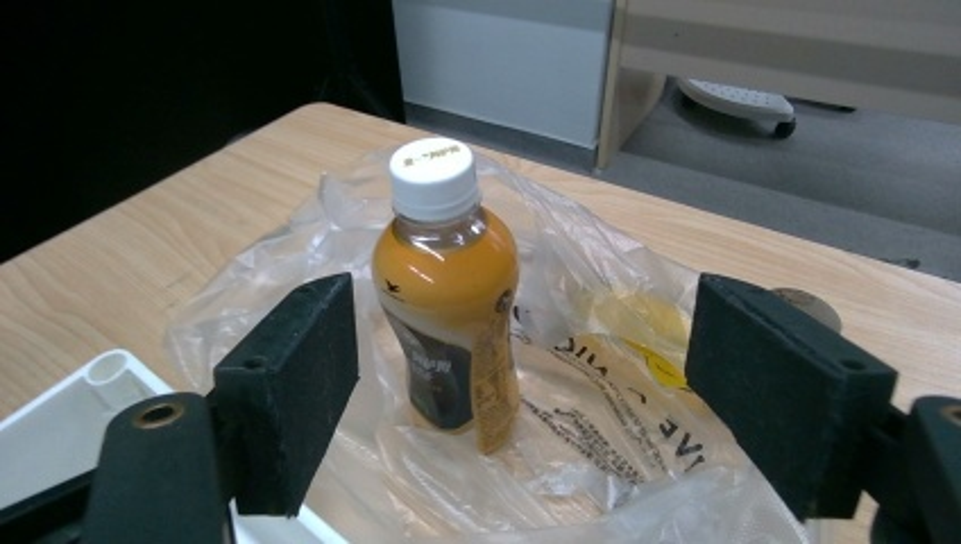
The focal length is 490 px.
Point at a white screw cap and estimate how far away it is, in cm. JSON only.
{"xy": [434, 184], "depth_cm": 16.0}
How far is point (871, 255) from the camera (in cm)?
122.2
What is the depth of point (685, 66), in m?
1.249
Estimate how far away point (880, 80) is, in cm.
107.4
